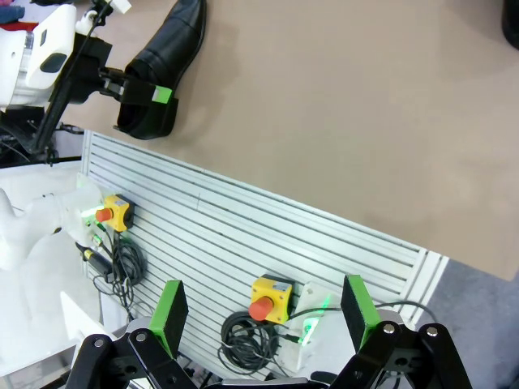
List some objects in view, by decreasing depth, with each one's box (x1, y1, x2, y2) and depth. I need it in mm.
- coiled black cable: [93, 228, 147, 321]; 800 mm
- coiled black cable: [217, 311, 284, 375]; 641 mm
- black leather shoe: [116, 0, 207, 139]; 402 mm

